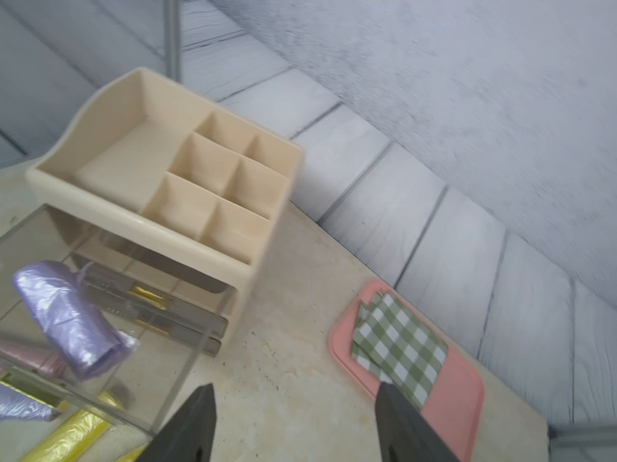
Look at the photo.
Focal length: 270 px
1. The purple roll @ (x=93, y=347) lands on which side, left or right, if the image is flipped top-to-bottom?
Left
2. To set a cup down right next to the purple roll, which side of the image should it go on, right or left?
Left
